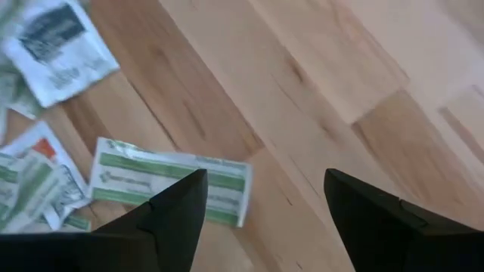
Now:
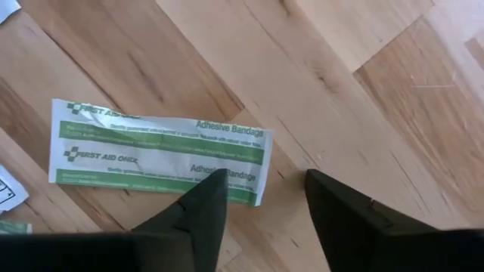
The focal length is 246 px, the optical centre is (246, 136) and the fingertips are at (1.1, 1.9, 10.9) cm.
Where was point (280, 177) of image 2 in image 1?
[289, 204]
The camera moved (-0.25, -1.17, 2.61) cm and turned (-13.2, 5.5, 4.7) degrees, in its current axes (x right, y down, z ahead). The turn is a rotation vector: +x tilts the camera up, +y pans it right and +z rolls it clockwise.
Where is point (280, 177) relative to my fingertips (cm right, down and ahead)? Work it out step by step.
Match in image 1: (289, 204)
Lens distortion: small
Without the rotation = (289, 204) rotated by (13.2, -5.5, -4.7) degrees = (267, 143)
Parallax in y = 143 - 177 = -34 px
Pixels from centre = 143 - 136 = 7 px
Depth = (focal length * move down - pixels from centre * move ahead) / parallax = (246 * (-1.17) - 7 * 2.61) / (-34) = (-287.82 - 18.27) / (-34) = -306.09 / (-34) = 9.0 cm
Right of the camera = (x - centre x) * depth / focal length = (280 - 246) * 9.0 / 246 = 1.2 cm
Down from the camera = (y - centre y) * depth / focal length = (177 - 136) * 9.0 / 246 = 1.5 cm
Offset = (right, down, depth) - fingertips = (1.2, 1.5, 9.0) - (1.1, 1.9, 10.9) = (0.1, -0.4, -1.9) cm
Between the fingers? yes
